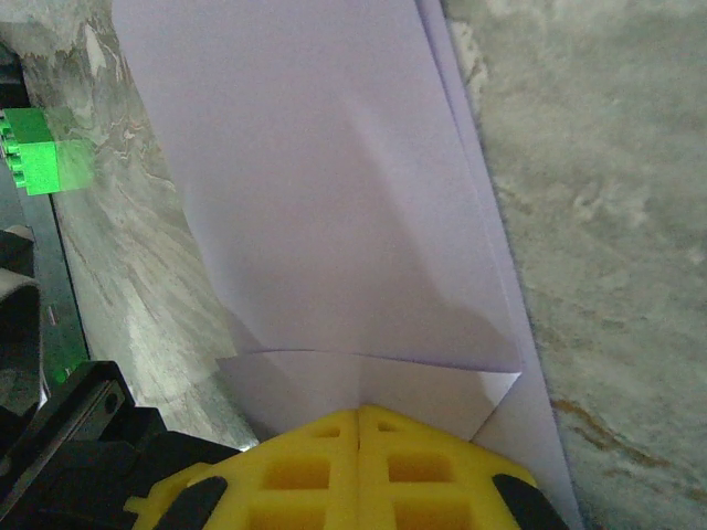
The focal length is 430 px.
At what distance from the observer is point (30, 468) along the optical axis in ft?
0.356

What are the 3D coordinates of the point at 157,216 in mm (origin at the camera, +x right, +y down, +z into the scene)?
(-75, -18, 163)

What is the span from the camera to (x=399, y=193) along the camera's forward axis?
0.226 feet

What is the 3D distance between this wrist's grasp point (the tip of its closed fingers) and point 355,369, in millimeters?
14

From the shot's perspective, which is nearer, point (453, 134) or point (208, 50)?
point (453, 134)

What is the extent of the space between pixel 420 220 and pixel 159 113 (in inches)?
4.04

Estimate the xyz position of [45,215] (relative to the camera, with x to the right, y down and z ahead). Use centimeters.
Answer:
(-24.8, -4.0, 34.2)

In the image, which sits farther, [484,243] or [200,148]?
[200,148]

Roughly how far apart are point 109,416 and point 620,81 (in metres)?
0.152

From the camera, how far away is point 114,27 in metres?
0.143

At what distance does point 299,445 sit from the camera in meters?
0.073

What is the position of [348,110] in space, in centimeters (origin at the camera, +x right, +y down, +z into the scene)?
(-0.1, -2.6, 7.2)

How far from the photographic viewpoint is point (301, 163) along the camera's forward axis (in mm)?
86

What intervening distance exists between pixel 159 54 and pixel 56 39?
0.419 feet

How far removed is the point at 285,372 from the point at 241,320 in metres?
0.023

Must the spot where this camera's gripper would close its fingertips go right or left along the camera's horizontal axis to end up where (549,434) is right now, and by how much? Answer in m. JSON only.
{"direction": "right", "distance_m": 0.027}

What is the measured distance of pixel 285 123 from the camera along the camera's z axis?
0.282ft

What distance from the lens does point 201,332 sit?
0.161 meters

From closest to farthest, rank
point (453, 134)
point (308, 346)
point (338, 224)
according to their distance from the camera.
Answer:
point (453, 134)
point (338, 224)
point (308, 346)

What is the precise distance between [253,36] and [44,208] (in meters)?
0.339

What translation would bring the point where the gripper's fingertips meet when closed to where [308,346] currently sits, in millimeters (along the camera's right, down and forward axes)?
(-12, -16, 10)

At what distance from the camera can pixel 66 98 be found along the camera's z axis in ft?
0.718

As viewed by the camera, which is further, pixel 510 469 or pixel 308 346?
pixel 308 346

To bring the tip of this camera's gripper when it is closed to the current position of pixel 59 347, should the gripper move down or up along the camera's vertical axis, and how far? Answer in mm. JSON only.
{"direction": "down", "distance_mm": 43}

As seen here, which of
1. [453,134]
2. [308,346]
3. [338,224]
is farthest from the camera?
[308,346]

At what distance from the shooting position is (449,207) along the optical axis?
0.063 metres
